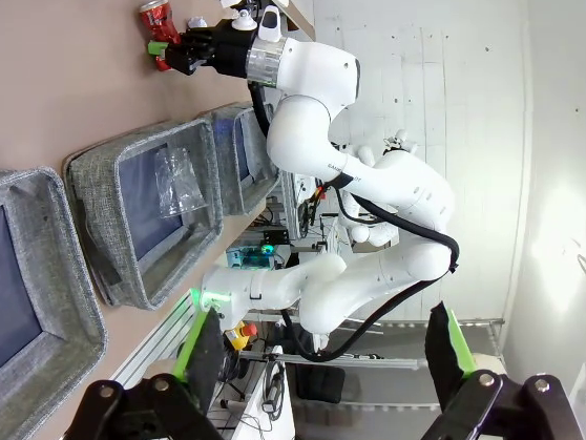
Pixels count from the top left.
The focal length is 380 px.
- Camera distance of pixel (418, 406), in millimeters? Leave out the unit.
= 2996
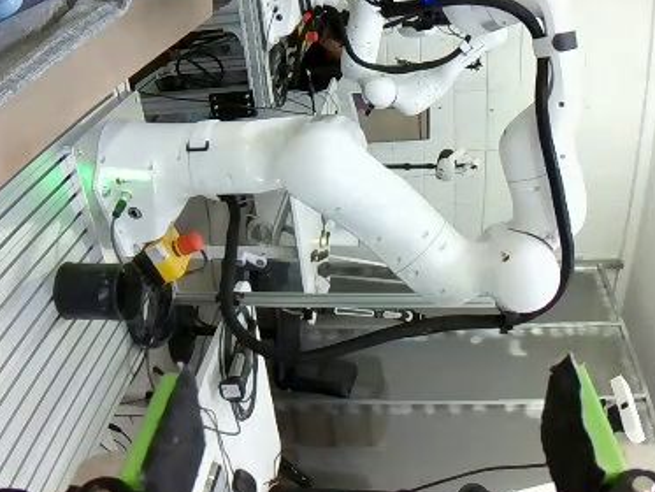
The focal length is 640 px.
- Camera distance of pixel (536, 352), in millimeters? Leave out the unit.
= 3531
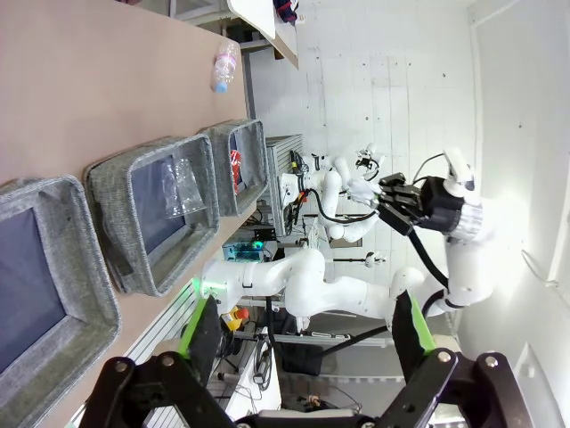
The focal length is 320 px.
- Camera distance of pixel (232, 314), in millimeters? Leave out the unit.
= 1144
